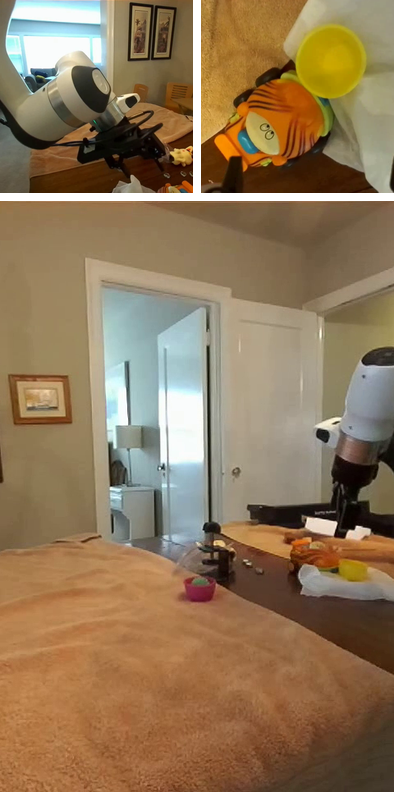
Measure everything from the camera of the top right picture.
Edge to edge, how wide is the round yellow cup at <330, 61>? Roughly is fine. about 6 centimetres
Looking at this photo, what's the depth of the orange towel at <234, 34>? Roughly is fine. about 31 centimetres
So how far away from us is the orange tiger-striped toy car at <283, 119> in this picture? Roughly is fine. about 25 centimetres
